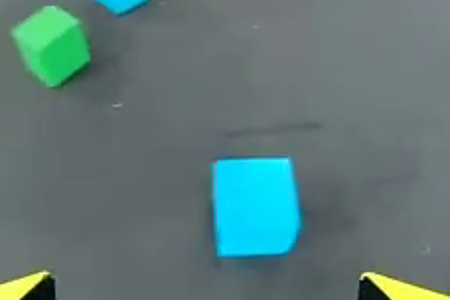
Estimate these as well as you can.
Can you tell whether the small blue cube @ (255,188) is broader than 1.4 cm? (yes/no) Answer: yes
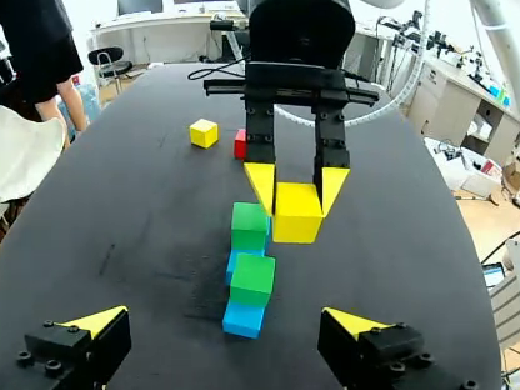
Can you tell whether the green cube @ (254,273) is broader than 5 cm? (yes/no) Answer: no
